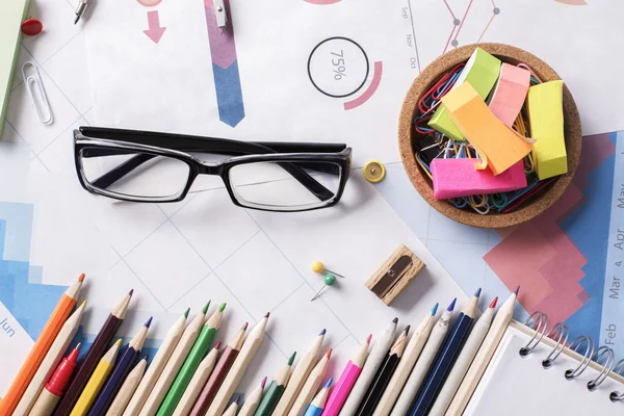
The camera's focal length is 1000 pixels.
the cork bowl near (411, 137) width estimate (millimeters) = 93
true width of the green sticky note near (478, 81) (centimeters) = 1.6
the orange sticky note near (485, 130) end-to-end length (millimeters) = 46
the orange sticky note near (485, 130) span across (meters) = 0.017
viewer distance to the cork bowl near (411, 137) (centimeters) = 50.2
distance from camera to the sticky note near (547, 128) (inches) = 19.3
